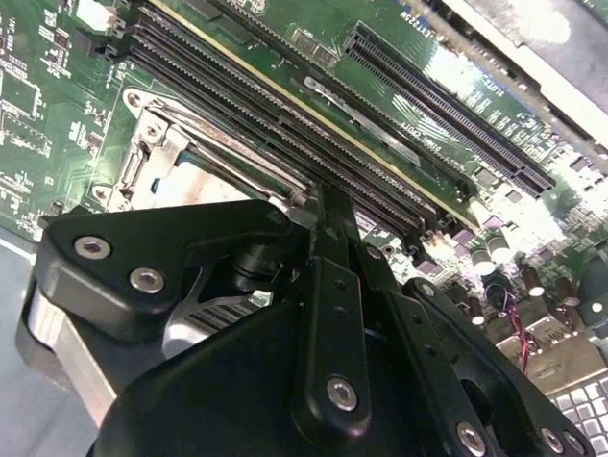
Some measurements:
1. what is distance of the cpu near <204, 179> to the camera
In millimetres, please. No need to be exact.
161
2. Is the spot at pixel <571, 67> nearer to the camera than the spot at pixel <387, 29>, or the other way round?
spot at pixel <571, 67>
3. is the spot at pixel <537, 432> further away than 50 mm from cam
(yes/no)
Yes
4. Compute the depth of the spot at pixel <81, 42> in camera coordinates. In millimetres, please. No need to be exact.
124
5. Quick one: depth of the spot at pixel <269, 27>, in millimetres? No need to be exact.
130
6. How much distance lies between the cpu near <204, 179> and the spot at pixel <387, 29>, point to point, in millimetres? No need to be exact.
91
